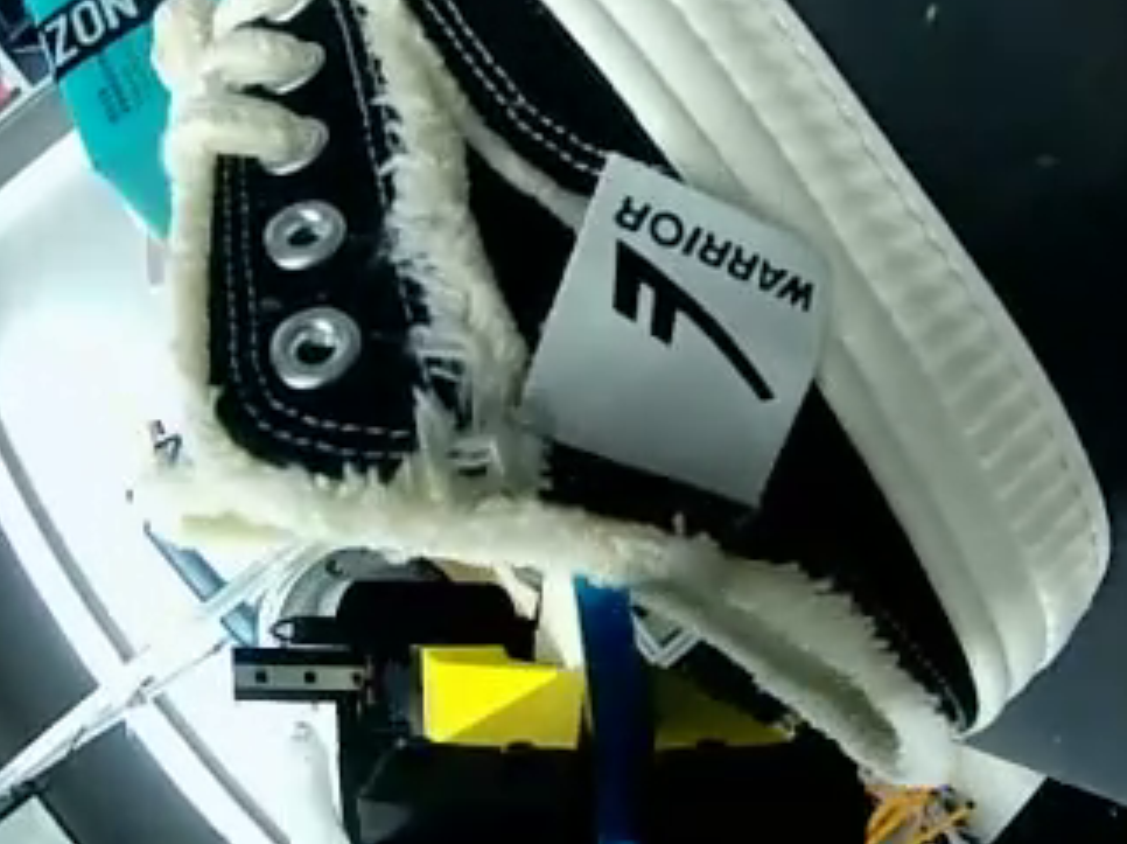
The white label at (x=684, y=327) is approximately thirty-six millimetres in width.
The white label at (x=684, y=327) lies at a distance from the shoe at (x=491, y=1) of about sixty millimetres.
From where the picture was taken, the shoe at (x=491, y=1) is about one hundred three millimetres away.
